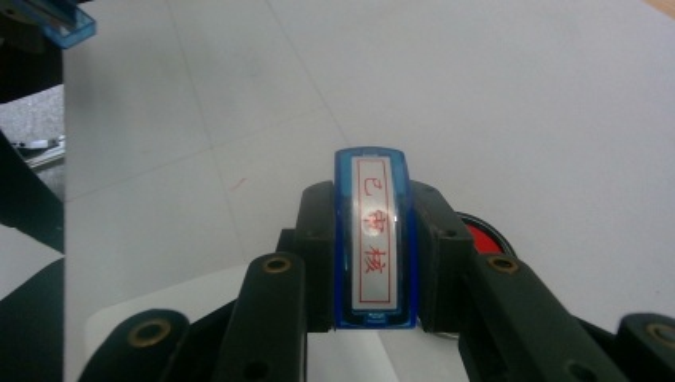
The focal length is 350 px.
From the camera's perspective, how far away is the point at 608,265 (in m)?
0.191

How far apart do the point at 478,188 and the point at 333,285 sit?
0.172 meters

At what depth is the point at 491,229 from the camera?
7.58 inches

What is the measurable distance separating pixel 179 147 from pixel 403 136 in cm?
16.5

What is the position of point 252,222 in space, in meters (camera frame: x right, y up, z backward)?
(-0.054, -0.020, -0.221)

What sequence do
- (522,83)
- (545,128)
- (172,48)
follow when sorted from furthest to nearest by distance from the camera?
(172,48) → (522,83) → (545,128)

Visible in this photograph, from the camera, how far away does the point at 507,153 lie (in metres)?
0.233

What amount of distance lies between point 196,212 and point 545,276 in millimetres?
214

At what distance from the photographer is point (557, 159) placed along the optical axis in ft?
0.749

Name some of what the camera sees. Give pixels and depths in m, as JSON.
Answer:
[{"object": "stamp", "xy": [374, 234], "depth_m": 0.084}]

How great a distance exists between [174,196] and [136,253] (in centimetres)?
4.3

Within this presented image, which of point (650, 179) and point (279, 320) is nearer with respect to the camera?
point (279, 320)

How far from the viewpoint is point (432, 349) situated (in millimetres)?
176

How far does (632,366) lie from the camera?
0.179 feet

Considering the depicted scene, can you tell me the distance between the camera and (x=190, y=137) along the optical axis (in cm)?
26.1

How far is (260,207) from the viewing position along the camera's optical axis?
0.226 meters

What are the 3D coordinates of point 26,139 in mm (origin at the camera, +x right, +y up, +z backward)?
(-1083, 178, -1198)

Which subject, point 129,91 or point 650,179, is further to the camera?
point 129,91
